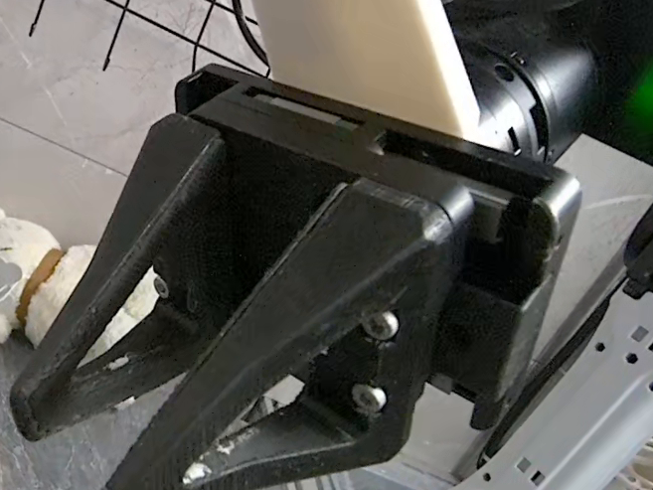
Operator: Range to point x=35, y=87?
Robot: About 63.0 centimetres
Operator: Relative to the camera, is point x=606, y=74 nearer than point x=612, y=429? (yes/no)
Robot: Yes
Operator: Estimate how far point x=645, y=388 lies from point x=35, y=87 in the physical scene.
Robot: About 54.5 centimetres
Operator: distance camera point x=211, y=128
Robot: About 15.7 centimetres
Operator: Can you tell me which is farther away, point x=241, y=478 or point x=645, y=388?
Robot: Point x=645, y=388
